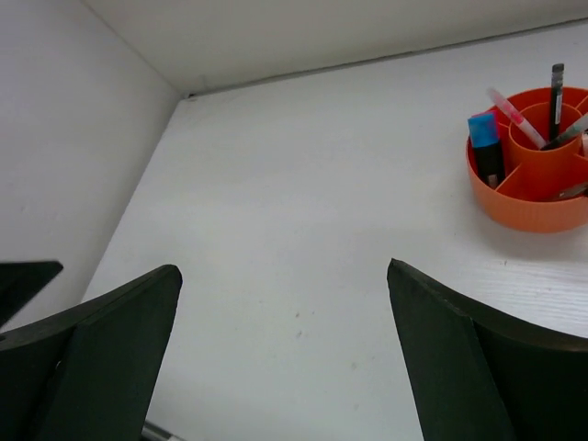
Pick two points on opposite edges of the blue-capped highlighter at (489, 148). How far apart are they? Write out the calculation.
Real size ≈ 2.7 cm
Edges: (474, 152), (500, 147)
Size in pixels = √((500 - 474)² + (152 - 147)²) = 26 px
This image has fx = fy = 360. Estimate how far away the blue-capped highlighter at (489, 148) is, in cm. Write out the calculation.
Depth = focal length × real size / size in pixels = 360 × 2.7 / 26 = 37.4 cm
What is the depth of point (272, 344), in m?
0.52
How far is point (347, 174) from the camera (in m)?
0.59
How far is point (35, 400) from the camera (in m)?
0.07
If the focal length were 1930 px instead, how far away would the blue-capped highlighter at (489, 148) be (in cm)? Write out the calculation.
Depth = focal length × real size / size in pixels = 1930 × 2.7 / 26 = 200.4 cm
